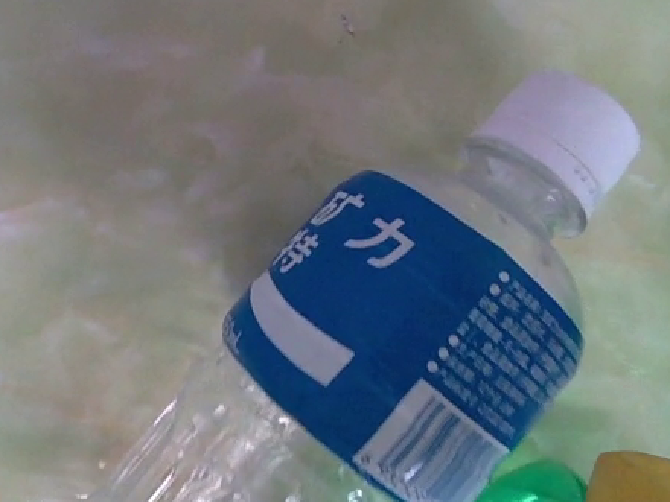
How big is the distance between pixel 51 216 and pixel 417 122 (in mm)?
100

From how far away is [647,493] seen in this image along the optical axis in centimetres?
8.1

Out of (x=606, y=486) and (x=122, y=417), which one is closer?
(x=606, y=486)

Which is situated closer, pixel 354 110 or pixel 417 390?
pixel 417 390

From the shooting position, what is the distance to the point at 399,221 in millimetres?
109

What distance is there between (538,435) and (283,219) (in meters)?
0.096

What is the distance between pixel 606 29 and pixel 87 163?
147 mm

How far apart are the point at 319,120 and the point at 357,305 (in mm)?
71

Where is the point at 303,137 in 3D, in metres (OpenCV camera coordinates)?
(-0.009, -0.030, 0.160)

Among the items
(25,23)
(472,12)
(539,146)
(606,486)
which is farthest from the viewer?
(472,12)

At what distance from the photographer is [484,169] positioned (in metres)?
0.129

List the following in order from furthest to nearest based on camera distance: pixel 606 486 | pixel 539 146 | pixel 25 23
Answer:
pixel 25 23, pixel 539 146, pixel 606 486

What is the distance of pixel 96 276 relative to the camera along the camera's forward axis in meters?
0.151

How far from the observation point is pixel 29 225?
5.81 inches

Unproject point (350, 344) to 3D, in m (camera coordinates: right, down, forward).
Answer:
(0.003, 0.016, 0.104)

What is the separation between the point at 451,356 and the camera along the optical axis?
4.06 inches

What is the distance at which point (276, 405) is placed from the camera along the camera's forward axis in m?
0.107

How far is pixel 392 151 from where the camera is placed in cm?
16.4

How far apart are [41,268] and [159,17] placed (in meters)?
0.072

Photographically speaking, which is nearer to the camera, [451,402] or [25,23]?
[451,402]

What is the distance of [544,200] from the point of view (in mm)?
126

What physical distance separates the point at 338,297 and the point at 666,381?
126 millimetres

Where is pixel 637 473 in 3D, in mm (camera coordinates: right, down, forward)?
(41, 30, 84)
